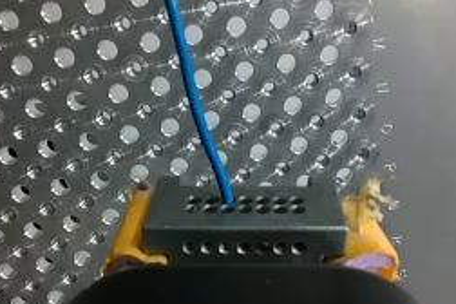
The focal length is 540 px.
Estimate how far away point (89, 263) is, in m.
0.285
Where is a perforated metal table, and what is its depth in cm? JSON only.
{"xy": [440, 91], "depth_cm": 25.8}
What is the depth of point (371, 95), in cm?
25.8
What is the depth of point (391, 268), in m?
0.121
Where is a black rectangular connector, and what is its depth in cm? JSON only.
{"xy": [241, 221], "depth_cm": 11.3}
